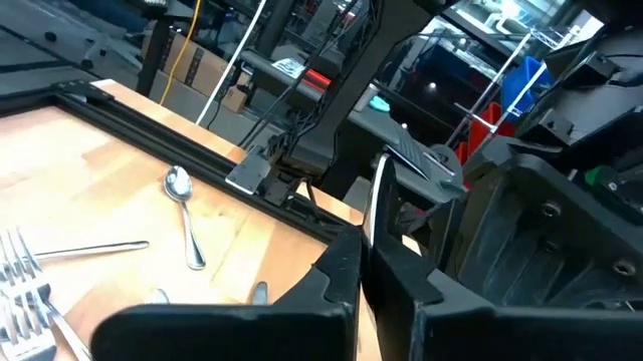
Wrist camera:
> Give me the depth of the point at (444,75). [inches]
129.8 in or so.
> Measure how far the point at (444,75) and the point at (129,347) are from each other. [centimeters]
The distance is about 366.5 cm.
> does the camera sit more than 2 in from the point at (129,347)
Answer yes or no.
no
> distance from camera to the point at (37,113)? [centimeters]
That's 45.4 cm.
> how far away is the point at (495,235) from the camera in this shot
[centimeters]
Somewhere near 10.7 cm.
